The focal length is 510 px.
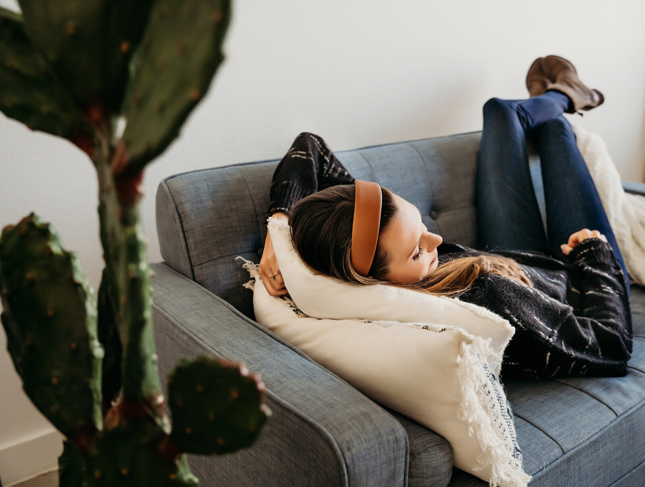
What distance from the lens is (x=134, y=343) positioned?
45 centimetres

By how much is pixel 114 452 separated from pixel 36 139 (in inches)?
43.7

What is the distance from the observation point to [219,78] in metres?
1.54

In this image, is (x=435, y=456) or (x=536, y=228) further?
(x=536, y=228)

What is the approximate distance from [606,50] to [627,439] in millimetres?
2286

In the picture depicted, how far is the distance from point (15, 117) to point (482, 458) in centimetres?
80

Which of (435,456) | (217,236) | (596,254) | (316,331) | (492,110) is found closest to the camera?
(435,456)

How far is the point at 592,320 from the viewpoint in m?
1.24

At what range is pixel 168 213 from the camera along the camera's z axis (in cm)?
127

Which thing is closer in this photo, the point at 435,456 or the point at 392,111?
the point at 435,456

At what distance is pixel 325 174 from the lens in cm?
140

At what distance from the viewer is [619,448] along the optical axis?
1.07 m

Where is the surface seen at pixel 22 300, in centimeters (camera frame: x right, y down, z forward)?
(-29, 5, 49)

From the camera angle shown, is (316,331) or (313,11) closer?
(316,331)

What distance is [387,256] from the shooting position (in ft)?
3.44

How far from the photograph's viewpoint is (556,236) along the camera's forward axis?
1.70 metres

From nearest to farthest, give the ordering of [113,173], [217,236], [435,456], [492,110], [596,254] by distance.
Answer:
[113,173], [435,456], [217,236], [596,254], [492,110]

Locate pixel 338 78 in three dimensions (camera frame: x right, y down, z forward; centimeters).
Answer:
(5, -58, 179)

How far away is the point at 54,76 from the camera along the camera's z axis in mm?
402

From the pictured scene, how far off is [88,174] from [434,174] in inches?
41.8

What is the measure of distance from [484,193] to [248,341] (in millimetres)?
1105

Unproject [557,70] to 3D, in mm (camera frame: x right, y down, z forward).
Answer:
(1001, -736, 2156)

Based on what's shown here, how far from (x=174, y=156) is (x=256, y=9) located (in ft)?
1.69
